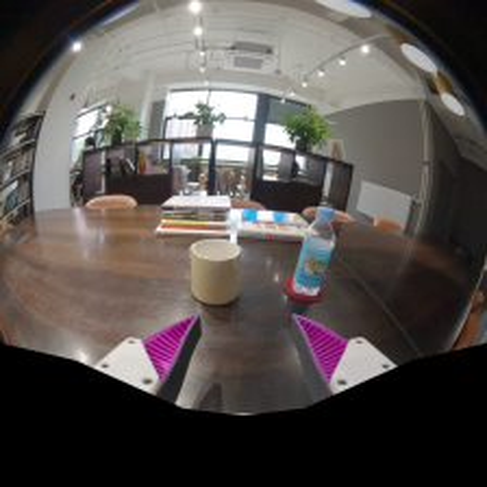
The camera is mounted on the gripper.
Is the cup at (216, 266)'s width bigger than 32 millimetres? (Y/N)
Y

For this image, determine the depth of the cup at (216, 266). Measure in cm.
About 28.4 centimetres.

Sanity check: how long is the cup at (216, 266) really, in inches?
About 4.5 inches.

